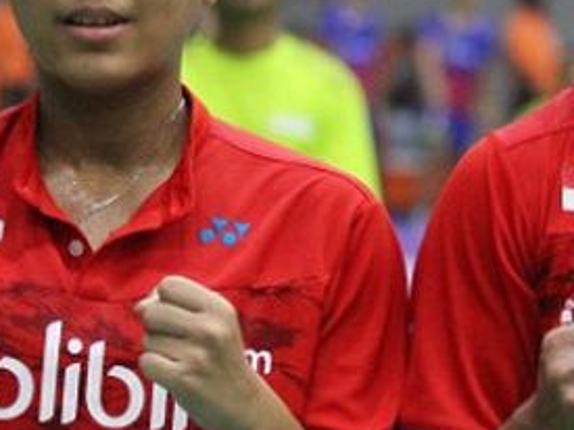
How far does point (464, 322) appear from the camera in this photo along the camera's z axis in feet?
8.82

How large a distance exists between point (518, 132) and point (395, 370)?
274 millimetres

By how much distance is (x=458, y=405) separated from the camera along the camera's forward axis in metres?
2.68

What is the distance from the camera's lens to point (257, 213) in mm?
2705

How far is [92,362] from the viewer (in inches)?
103

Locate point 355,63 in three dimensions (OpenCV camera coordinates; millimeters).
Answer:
(430, -944, 16678)

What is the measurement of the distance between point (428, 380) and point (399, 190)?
525 inches

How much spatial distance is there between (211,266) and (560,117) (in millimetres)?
394

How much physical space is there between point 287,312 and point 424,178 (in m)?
13.4

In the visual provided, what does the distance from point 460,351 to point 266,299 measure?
0.20 metres

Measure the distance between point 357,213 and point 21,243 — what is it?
0.34 metres

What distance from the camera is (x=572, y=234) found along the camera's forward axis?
2.66 m

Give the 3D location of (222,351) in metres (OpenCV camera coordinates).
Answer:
(-0.06, 0.12, 2.38)

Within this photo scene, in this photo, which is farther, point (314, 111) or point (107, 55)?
point (314, 111)

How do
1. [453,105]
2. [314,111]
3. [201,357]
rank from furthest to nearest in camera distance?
[453,105] → [314,111] → [201,357]

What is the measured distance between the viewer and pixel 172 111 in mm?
2783

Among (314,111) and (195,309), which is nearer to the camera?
(195,309)

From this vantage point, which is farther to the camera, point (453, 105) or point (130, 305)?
point (453, 105)

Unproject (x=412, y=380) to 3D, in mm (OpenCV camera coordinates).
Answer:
(127, 169, 2721)

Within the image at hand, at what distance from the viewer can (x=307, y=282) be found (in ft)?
8.76

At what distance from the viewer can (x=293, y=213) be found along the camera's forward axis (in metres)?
2.70

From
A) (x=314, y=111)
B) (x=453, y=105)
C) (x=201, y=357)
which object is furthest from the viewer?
(x=453, y=105)

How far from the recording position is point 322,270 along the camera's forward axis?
268cm
